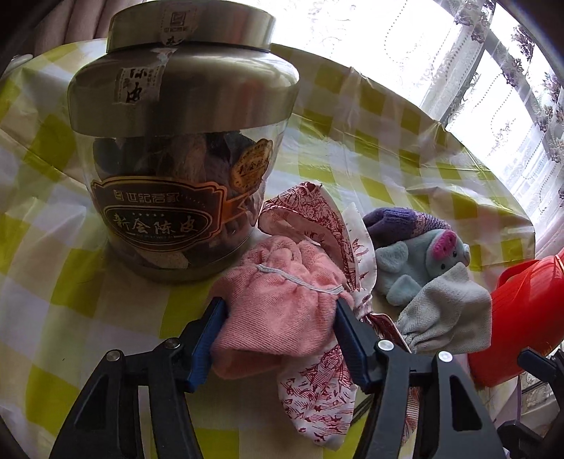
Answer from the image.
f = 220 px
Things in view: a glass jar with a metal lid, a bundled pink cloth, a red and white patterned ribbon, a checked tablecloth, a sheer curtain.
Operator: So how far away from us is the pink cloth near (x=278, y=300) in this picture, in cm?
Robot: 9.3 centimetres
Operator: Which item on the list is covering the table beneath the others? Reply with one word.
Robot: Tablecloth
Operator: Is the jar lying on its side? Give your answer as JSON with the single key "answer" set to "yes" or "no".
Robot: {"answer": "no"}
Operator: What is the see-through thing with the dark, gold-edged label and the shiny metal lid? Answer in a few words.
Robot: A glass jar
